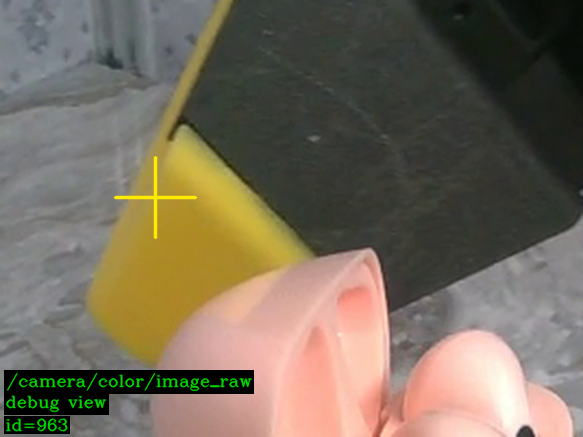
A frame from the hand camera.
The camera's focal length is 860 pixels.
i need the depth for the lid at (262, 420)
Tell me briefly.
Close to 5.8 cm.

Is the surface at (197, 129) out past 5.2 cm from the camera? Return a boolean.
True

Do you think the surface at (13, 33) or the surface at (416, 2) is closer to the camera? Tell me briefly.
The surface at (416, 2) is closest.

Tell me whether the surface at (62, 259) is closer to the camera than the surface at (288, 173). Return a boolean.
False

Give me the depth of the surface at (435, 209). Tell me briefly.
Around 11.2 cm.

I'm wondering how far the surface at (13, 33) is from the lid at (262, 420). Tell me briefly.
Somewhere around 75.3 cm.

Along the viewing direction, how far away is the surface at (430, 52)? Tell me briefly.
I'd say 10.1 cm.

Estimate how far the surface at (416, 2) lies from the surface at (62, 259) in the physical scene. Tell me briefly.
About 46.5 cm apart.

